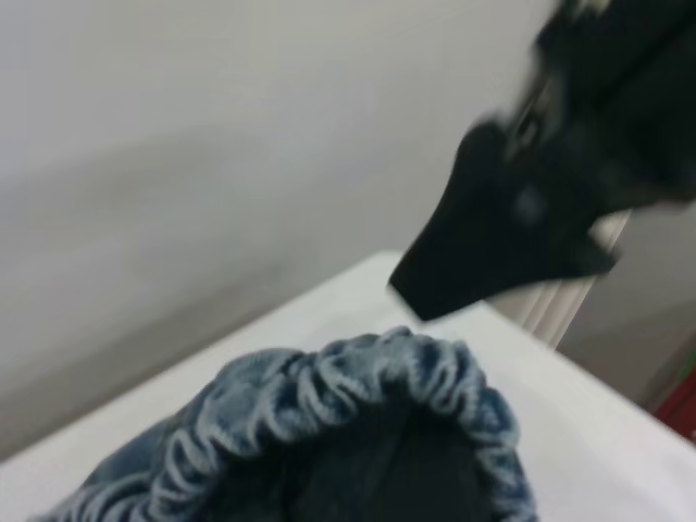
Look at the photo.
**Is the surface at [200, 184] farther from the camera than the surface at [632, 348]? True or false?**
false

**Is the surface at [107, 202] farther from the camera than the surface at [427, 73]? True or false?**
false

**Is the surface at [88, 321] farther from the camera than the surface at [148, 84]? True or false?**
true

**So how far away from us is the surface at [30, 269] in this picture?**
around 385 mm

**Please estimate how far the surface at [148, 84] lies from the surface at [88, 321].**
around 164 mm

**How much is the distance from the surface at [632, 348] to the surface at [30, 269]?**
around 1081 mm

